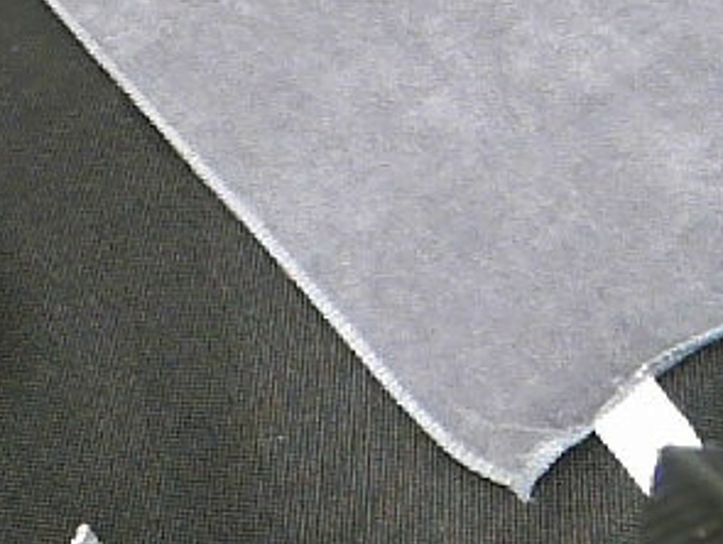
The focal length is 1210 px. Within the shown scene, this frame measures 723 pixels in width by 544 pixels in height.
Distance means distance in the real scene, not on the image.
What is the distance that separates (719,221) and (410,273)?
0.109 meters

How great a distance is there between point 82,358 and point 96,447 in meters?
0.036

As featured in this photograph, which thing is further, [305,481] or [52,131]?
[52,131]

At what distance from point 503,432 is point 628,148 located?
129mm

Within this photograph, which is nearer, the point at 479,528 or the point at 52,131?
the point at 479,528

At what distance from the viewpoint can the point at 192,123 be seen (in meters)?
0.486

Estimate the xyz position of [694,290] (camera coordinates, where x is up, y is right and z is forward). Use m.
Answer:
(-0.006, 0.112, 0.423)

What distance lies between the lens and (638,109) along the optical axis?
472 mm

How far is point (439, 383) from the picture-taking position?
40.8 cm

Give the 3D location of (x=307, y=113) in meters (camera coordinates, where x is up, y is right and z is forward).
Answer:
(0.064, -0.022, 0.484)

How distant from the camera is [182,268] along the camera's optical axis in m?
0.445

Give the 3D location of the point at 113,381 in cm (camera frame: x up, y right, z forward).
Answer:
(-3.8, -8.6, 41.8)

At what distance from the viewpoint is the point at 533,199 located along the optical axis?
17.73 inches

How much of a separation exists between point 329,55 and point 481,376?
16.5cm

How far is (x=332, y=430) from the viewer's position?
40.2 cm

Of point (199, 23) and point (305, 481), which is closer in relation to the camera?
point (305, 481)

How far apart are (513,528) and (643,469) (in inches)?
1.73

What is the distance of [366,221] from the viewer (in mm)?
450

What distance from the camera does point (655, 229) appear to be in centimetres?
43.9

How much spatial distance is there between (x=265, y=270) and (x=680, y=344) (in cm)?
14.4

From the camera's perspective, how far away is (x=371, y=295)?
431 mm
